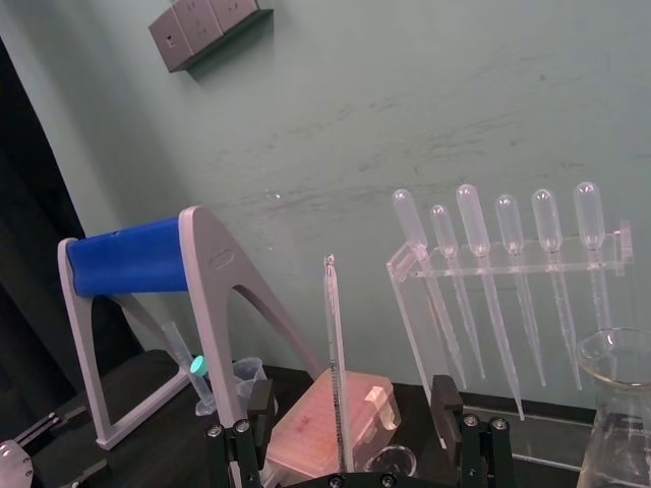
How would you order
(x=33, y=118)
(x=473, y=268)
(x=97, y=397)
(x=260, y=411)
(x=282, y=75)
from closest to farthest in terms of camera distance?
(x=260, y=411) < (x=473, y=268) < (x=97, y=397) < (x=282, y=75) < (x=33, y=118)

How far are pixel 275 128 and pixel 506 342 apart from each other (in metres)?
0.56

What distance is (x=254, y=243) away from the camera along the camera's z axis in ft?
3.00

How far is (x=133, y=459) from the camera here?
0.51 metres

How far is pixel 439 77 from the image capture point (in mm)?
545

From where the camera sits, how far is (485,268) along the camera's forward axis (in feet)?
0.92

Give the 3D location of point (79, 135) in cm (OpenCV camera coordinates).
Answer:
(-69.8, -32.2, 111.0)

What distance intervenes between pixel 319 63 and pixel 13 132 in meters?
0.85

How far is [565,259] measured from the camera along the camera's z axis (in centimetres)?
25.7

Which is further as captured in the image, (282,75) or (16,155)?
(16,155)

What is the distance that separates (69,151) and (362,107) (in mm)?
995

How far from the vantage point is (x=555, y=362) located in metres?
0.61

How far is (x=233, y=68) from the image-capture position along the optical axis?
72.5 cm

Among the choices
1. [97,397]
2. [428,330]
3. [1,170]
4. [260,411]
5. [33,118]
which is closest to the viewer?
[260,411]

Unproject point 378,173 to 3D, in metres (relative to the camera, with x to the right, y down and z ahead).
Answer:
(0.082, -0.128, 0.662)

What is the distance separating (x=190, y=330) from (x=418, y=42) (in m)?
1.04

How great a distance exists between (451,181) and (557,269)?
369 mm

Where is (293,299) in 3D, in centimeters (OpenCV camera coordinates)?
(-8.3, 11.3, 92.6)

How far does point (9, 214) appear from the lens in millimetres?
775

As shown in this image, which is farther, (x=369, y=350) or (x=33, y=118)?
(x=33, y=118)

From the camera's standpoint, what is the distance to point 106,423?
53.1 centimetres

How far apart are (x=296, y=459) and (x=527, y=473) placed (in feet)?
0.62

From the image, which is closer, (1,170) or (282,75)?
(282,75)
